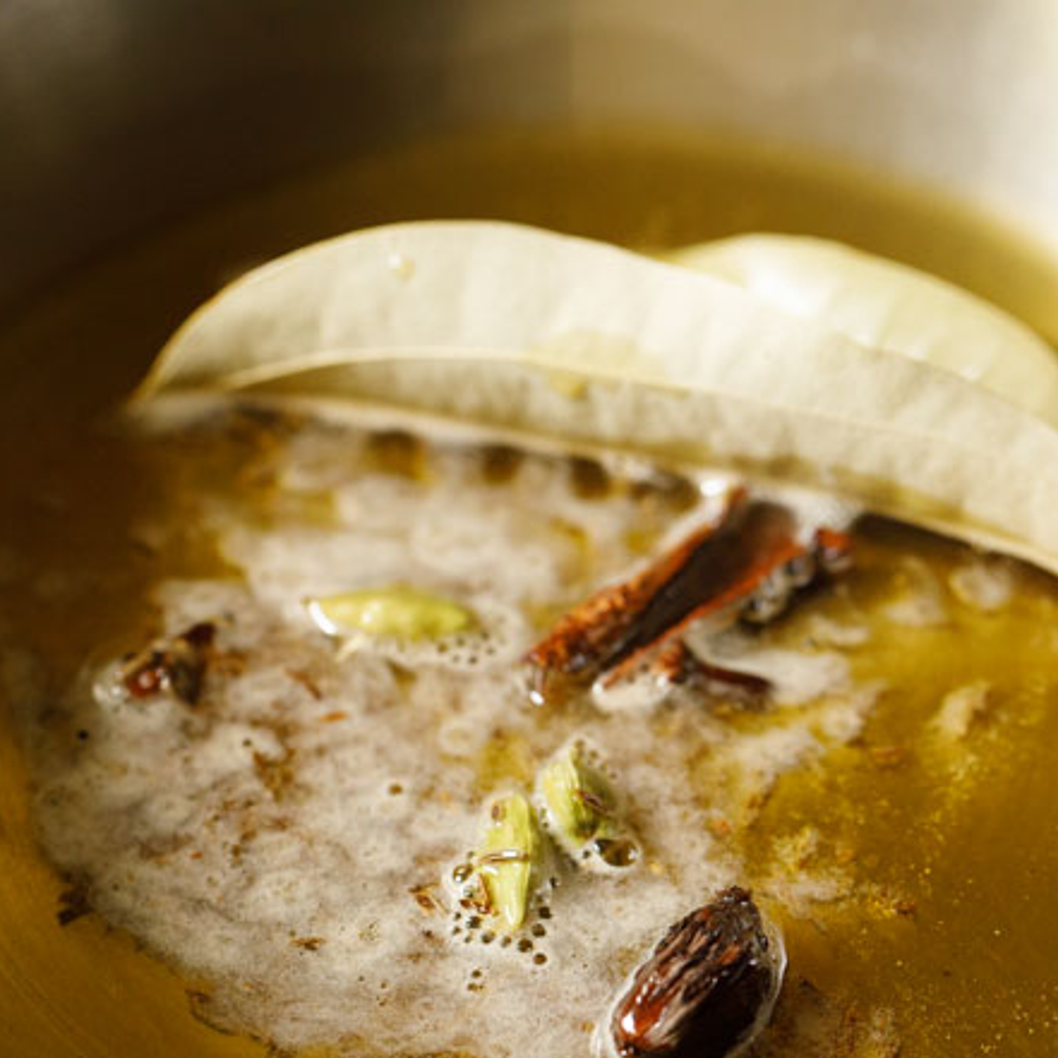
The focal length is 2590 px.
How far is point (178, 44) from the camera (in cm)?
29.9
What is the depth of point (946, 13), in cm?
30.4
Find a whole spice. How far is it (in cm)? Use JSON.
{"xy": [701, 989], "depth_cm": 21.9}
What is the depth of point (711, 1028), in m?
0.220
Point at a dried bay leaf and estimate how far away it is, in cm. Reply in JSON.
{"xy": [684, 387], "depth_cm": 25.8}
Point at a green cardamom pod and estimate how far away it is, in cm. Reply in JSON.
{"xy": [392, 615], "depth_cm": 25.2}
